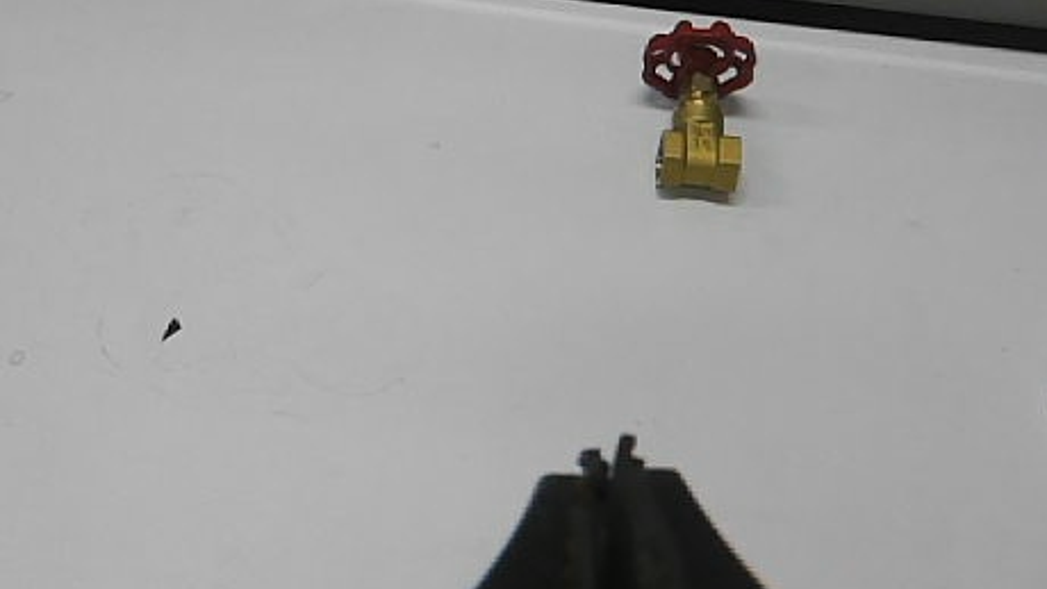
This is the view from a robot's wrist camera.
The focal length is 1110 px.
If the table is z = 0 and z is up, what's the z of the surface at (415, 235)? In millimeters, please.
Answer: 0 millimetres
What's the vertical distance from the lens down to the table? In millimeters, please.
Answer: 344 millimetres
